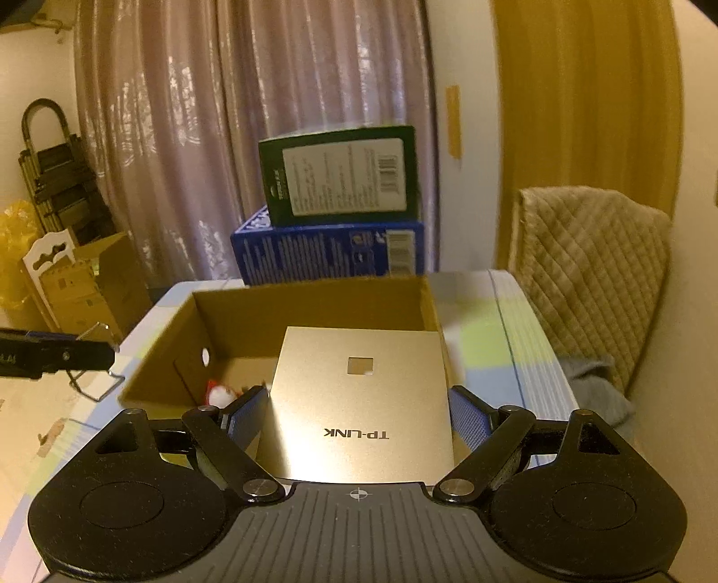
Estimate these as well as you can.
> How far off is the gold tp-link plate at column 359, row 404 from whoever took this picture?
137 mm
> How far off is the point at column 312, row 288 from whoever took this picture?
435 mm
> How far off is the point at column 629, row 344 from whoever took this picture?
628 mm
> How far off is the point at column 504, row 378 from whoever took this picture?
429 mm
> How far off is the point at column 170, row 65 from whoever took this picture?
1065 mm
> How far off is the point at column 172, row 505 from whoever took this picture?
46 mm
